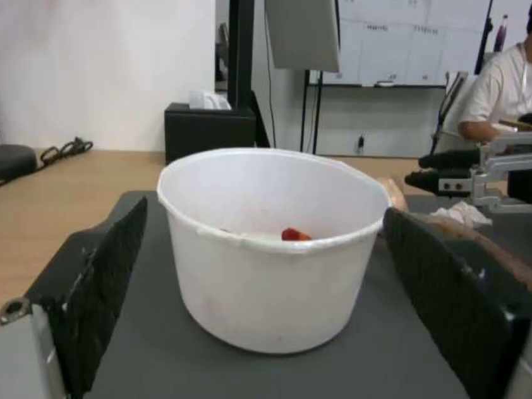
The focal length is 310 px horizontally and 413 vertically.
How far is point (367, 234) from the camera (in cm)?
24.3
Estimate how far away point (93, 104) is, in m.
0.776
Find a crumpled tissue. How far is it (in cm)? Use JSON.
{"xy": [461, 213], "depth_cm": 45.8}
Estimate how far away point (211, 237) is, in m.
0.231
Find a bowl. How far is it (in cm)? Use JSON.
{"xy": [272, 256], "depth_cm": 22.9}
